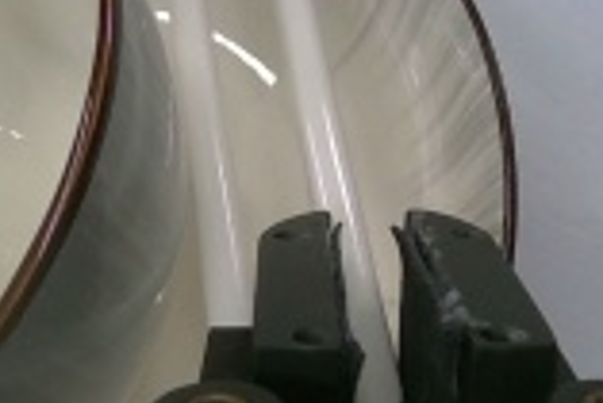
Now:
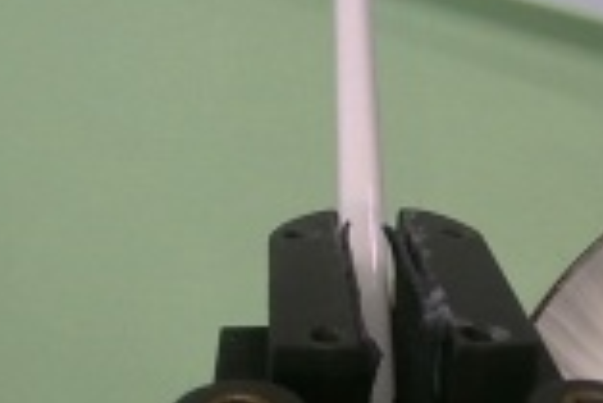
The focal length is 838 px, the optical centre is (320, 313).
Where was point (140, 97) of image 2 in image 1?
out of view
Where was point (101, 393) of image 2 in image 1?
out of view
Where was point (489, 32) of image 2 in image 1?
out of view
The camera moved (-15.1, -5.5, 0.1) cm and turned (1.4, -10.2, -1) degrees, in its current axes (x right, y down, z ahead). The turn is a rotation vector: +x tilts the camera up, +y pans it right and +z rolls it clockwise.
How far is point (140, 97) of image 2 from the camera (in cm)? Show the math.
Match in image 1: out of view, so can't triangulate
Depth by eye ≈ 30.1 cm
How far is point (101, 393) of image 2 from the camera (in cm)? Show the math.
Match in image 1: out of view, so can't triangulate
Depth by eye ≈ 25.8 cm
